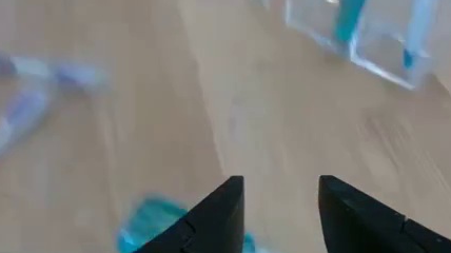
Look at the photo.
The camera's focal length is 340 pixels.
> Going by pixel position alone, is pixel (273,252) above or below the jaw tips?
Below
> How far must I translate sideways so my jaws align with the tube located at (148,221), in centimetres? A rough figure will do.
6 cm left
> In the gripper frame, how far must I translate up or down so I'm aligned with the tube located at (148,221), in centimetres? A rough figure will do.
5 cm down
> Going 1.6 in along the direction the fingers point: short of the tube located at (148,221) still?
Yep
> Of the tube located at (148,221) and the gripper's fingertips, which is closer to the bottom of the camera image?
The tube located at (148,221)
